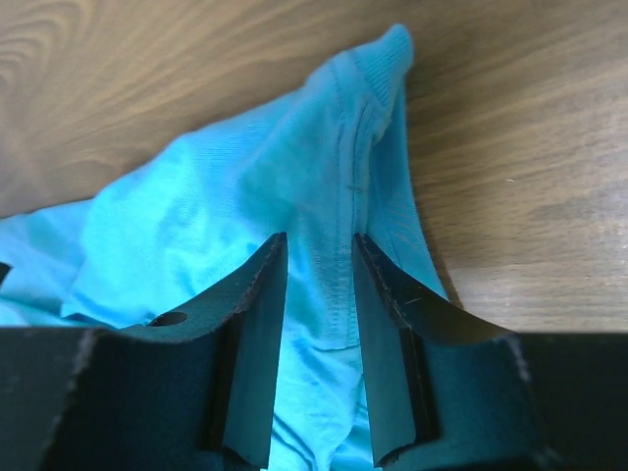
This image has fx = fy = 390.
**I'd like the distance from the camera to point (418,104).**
5.3in

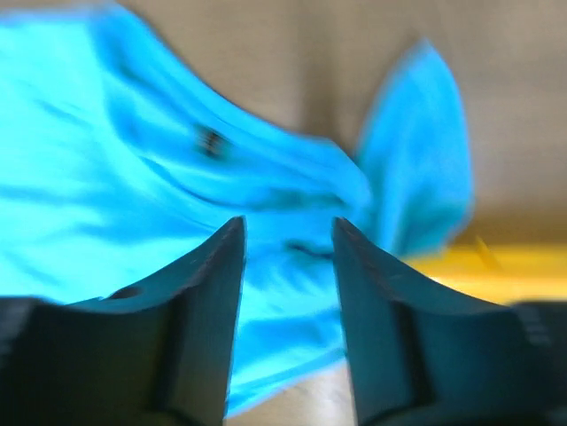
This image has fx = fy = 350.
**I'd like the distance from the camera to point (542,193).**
9.1in

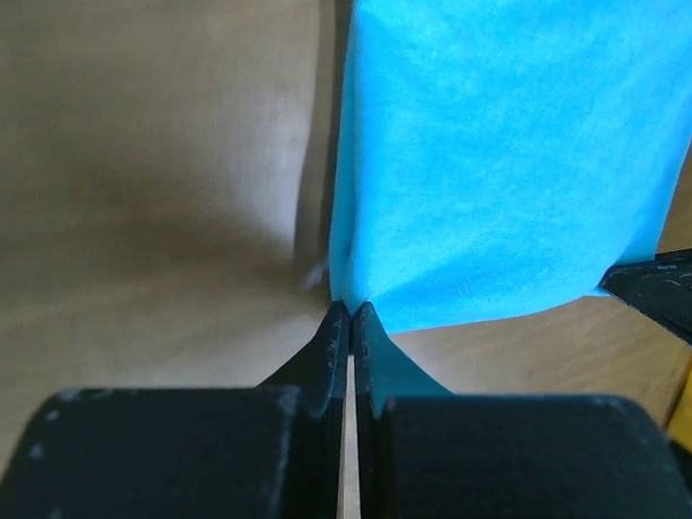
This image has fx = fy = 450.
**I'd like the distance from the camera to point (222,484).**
1.2in

